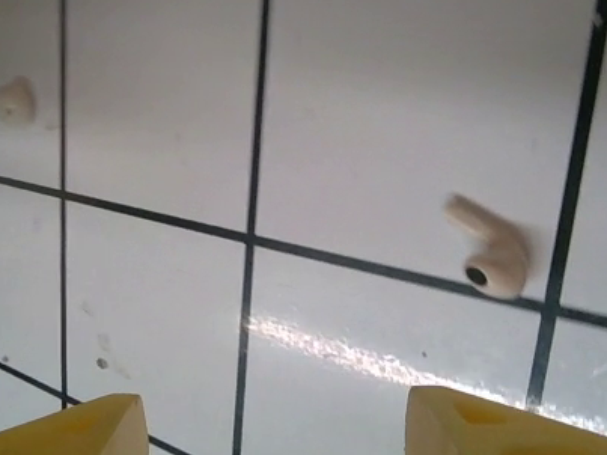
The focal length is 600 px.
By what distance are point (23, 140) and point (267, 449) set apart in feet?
0.568

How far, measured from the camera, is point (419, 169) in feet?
0.596

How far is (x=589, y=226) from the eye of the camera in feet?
0.537

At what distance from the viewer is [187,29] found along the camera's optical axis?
0.692 feet

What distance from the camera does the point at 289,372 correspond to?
0.714ft

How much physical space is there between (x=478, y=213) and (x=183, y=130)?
11.0 centimetres

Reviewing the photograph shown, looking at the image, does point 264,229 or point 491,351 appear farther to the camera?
point 264,229

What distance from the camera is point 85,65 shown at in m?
0.238

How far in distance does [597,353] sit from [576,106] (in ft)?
0.220

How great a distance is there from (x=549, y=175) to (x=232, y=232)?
0.108 meters

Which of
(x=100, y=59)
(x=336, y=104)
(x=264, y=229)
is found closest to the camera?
(x=336, y=104)

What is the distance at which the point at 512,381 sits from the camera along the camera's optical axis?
181 mm

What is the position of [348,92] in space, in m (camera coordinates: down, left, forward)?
(-0.043, -0.014, 0.188)

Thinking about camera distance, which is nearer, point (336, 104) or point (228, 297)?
point (336, 104)

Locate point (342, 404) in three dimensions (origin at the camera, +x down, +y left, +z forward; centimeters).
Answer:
(6.1, -1.3, 21.0)

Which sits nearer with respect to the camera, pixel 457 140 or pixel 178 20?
pixel 457 140

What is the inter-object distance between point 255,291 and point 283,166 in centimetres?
4.8

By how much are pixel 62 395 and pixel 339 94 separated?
0.202 meters

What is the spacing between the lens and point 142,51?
222mm

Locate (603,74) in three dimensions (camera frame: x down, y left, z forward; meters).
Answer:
(-0.039, -0.076, 0.155)

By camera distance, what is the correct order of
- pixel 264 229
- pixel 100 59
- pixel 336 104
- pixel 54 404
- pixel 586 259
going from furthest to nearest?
pixel 54 404, pixel 100 59, pixel 264 229, pixel 336 104, pixel 586 259

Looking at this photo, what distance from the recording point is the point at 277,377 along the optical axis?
22.0 centimetres

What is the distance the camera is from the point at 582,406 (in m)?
0.173
